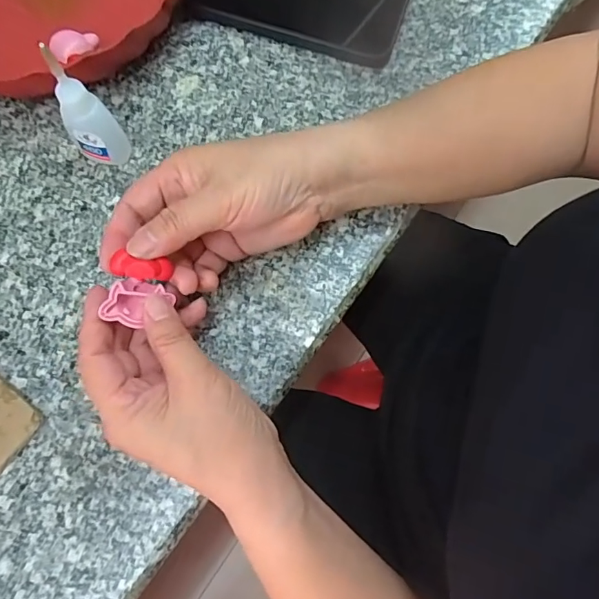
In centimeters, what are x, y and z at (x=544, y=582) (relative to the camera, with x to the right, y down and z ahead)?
(9.0, 10.4, 16.9)

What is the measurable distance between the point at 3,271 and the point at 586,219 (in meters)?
0.34

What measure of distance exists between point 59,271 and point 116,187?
68 millimetres

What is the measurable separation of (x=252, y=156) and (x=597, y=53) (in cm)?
22.1

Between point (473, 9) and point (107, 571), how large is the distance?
46.3cm

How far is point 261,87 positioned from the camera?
33.9cm

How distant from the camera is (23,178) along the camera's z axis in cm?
31.4

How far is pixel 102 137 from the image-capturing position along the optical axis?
291 mm

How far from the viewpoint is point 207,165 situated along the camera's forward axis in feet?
0.80

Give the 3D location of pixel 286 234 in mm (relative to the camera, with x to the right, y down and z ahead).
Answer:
(-8, -39, 271)

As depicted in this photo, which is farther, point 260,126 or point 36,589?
point 260,126

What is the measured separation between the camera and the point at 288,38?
0.34 meters

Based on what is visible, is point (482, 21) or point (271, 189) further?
point (482, 21)

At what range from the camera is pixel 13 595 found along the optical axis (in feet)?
0.81

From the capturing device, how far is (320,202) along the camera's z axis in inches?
10.40

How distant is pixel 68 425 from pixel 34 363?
1.76 inches

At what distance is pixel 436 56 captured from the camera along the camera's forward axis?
0.35 metres

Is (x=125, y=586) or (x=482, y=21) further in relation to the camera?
(x=482, y=21)

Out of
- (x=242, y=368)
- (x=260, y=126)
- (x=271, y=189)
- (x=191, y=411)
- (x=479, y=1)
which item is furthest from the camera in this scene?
(x=479, y=1)

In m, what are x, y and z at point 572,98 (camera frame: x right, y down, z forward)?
(0.162, -0.120, 0.277)

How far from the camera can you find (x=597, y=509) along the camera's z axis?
0.529 ft

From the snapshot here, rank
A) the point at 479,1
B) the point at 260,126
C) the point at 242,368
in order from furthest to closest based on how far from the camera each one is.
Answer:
the point at 479,1 → the point at 260,126 → the point at 242,368

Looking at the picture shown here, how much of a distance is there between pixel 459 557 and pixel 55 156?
1.132 feet
